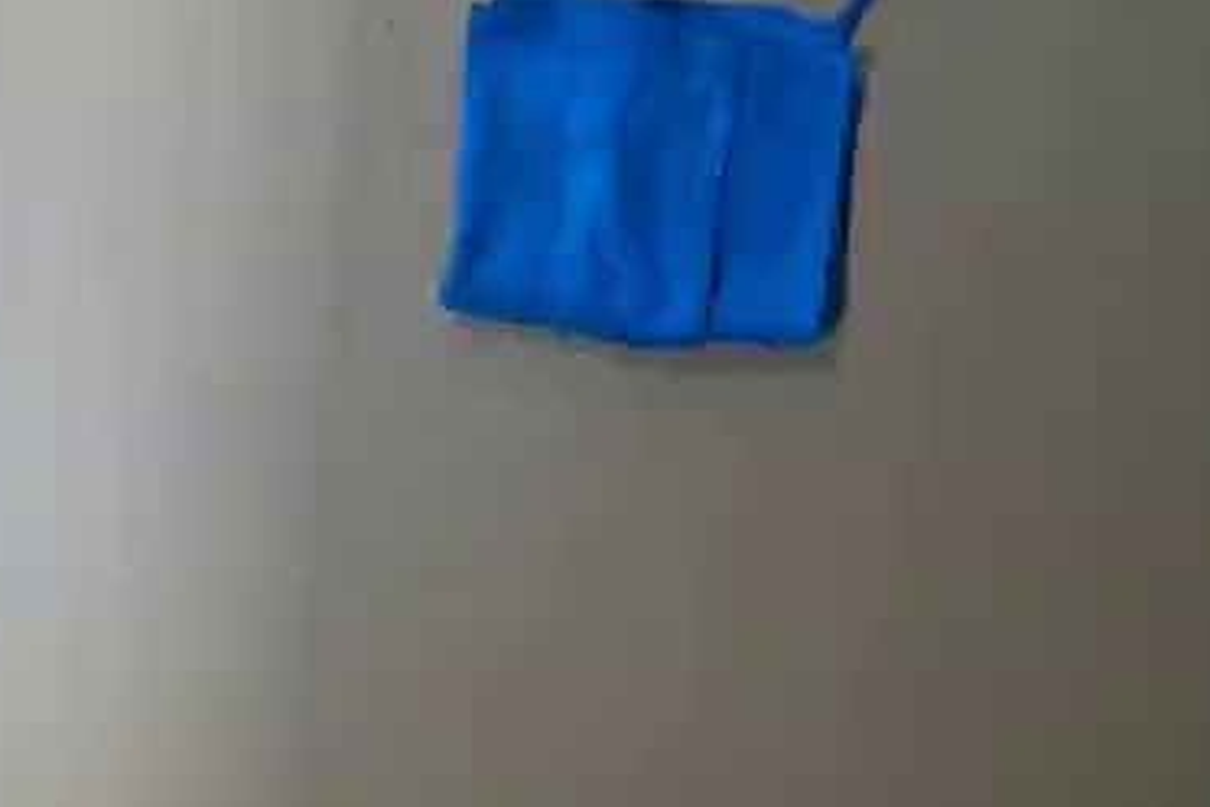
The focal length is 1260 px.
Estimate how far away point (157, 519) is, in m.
0.600
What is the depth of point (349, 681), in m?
0.611
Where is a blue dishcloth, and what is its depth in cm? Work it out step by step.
Position in the image: (655, 148)
Opposite edges: (462, 101), (851, 141)
Size in the image = √((851 − 462)² + (141 − 101)²) = 391 px
True size ≈ 17.3 cm
Depth = focal length × true size ÷ size in the image = 1260 × 17.3 ÷ 391 = 55.7 cm
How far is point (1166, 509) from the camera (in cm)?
58.7
